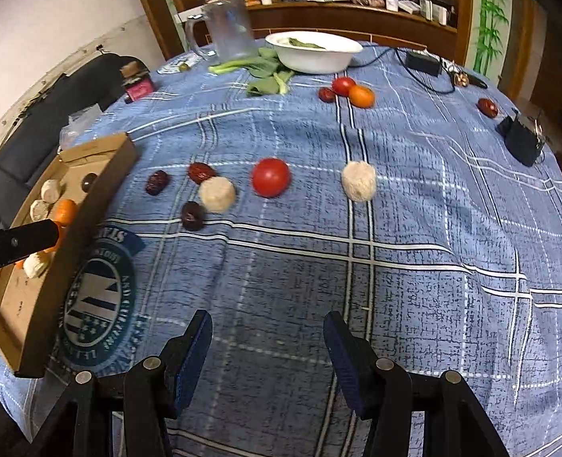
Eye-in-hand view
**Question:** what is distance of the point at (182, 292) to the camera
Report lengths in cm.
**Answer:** 16.2cm or so.

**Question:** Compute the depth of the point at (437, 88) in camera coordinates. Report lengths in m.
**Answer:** About 0.303m from the camera.

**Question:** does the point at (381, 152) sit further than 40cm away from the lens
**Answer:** No

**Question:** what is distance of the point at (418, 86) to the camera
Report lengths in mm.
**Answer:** The point at (418, 86) sits about 301mm away.

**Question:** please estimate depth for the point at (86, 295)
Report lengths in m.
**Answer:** Somewhere near 0.167m.

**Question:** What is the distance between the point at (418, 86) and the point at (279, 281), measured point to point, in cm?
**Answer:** Around 37.7cm.

